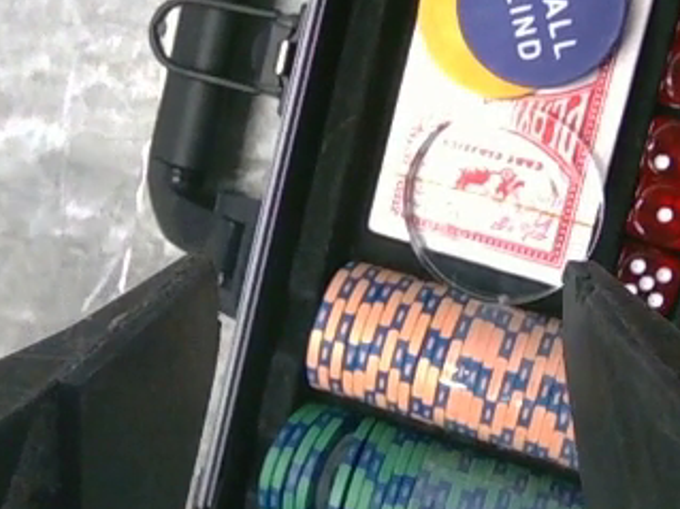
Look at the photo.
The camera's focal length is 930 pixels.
How far apart, point to point, are the surface at (x=143, y=409) and the surface at (x=621, y=343)?
[A] 120 mm [B] 57 mm
Answer: B
Does the camera see the surface at (x=621, y=343) at a greater distance than the surface at (x=519, y=490)?
[A] No [B] Yes
Answer: A
Looking at this photo, what's the depth of the surface at (x=480, y=220)?
[A] 498 mm [B] 268 mm
Answer: B
Tell me how far into the scene the surface at (x=126, y=90) sits, measured from the camera.
[A] 332 mm [B] 182 mm
Answer: A
Could you estimate how far the surface at (x=499, y=15) is from the camera?
[A] 122 mm [B] 253 mm
Answer: B
At what distance from the camera does the surface at (x=529, y=71) appear?
[A] 40 mm [B] 253 mm [C] 74 mm [D] 136 mm
Answer: B
Looking at this photo, what's the depth of the surface at (x=143, y=409)?
[A] 185 mm [B] 44 mm [C] 115 mm [D] 71 mm
Answer: C
Straight-line distance, the surface at (x=499, y=15) to the surface at (x=126, y=90)?
[A] 710 mm [B] 144 mm [C] 417 mm [D] 245 mm
Answer: B
